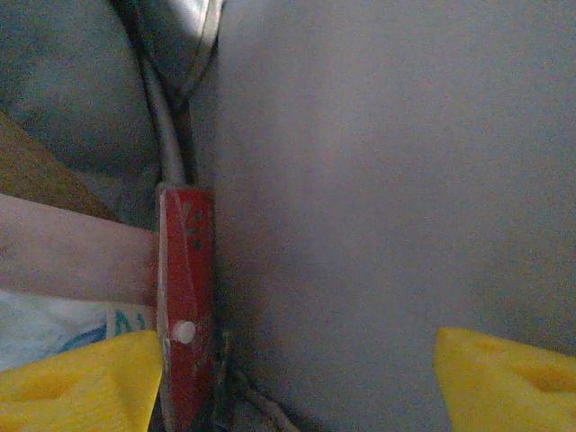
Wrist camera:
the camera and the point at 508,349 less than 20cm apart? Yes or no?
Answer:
yes
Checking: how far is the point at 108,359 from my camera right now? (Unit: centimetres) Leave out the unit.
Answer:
7.4
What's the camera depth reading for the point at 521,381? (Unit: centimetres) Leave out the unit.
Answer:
6.3
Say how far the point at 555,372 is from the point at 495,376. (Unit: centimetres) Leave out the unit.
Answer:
1.4
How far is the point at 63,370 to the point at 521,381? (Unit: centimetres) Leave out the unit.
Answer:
8.9
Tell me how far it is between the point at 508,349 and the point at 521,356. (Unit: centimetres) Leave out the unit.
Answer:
0.3
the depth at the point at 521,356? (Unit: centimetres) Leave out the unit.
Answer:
7.2
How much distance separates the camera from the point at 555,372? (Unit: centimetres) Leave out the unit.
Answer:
6.9
